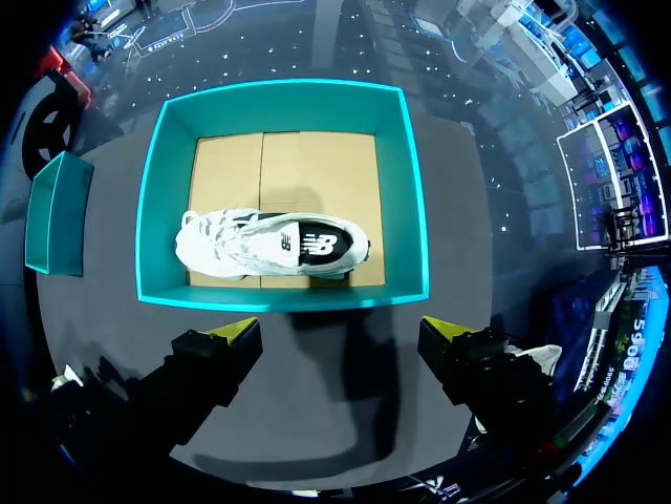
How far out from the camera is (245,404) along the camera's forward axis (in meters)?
0.323

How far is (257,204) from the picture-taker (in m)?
0.357

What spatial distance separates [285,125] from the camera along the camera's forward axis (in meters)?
0.350

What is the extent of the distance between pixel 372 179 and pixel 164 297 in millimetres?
379

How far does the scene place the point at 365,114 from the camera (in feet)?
1.081

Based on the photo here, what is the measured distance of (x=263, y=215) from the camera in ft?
0.948

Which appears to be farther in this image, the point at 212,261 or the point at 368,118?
the point at 368,118

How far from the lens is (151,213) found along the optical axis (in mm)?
229

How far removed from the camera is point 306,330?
0.356 meters

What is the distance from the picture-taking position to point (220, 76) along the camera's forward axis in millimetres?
367

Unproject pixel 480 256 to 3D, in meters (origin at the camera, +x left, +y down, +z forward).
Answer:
(-0.310, 0.032, 0.421)

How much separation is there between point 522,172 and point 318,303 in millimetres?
1605

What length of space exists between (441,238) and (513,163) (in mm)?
1224

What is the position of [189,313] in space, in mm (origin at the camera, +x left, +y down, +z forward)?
(277, 131, 326)

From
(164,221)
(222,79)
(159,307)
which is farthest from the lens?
(222,79)

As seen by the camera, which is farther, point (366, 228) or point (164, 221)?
point (366, 228)

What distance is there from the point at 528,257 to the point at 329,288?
1.626 m

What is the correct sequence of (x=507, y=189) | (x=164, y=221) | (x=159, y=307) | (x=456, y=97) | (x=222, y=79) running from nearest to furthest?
1. (x=164, y=221)
2. (x=159, y=307)
3. (x=222, y=79)
4. (x=456, y=97)
5. (x=507, y=189)

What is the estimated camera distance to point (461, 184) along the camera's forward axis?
0.428 metres

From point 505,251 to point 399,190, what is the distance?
130.2cm

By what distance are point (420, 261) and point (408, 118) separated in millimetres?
196

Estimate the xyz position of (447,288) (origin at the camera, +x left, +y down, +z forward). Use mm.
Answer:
(-213, 91, 401)

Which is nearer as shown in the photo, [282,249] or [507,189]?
[282,249]
